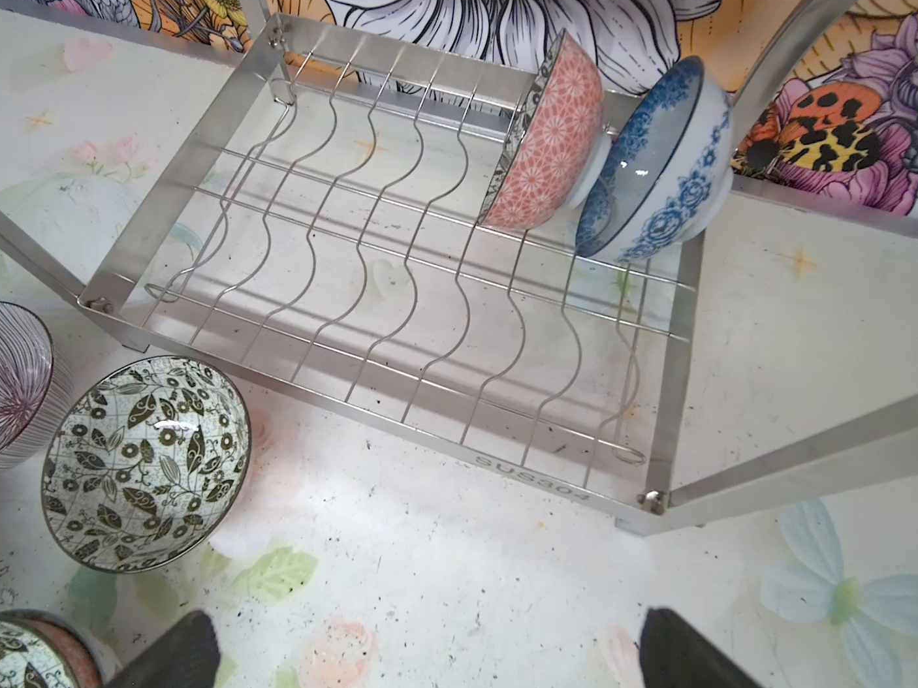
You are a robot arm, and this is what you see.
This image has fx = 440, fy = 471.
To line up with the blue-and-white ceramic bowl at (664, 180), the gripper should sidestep right.
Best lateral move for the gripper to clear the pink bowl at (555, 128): left.
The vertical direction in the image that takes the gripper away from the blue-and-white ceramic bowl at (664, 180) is down.
